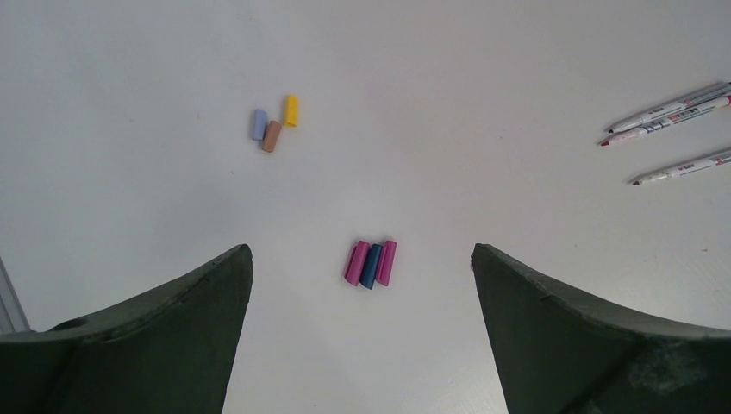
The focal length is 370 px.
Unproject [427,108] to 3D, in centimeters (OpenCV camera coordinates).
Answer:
(6.2, -10.2, 37.7)

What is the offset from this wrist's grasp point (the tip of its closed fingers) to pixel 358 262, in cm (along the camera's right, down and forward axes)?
(-0.7, 3.3, 19.5)

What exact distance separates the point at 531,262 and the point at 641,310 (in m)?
0.107

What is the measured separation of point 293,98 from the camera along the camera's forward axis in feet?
1.242

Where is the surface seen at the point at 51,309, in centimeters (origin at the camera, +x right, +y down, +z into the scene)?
(-30.7, 9.8, 35.6)

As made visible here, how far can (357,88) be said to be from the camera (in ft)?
1.260

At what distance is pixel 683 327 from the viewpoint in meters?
0.070

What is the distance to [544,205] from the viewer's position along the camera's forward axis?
0.356 m

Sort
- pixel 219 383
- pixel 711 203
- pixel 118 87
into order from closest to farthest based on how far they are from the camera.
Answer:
pixel 219 383 < pixel 711 203 < pixel 118 87

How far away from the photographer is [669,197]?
13.84 inches

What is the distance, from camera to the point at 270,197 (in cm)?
36.8

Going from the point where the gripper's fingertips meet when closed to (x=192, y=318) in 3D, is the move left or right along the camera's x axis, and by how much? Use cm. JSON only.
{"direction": "left", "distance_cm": 4.4}

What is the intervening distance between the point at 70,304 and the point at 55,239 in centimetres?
6.8

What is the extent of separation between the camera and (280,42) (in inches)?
15.61

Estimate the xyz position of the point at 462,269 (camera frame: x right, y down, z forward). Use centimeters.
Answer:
(8.9, 5.8, 34.8)

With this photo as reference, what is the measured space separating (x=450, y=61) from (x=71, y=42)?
416mm

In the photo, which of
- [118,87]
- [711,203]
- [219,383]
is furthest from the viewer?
[118,87]

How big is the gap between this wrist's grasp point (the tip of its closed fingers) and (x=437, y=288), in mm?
216

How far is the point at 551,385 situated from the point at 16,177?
1.669 feet

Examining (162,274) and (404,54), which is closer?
(162,274)

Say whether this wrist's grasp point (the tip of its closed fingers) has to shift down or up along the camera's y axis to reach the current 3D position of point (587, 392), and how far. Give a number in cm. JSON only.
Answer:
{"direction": "down", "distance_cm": 1.9}

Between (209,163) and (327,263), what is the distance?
0.158m

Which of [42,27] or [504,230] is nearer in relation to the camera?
[504,230]

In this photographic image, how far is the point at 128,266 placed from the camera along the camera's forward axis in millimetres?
361

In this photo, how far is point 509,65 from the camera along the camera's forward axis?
1.253ft

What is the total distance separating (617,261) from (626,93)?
17.1 centimetres

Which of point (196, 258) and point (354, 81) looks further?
point (354, 81)
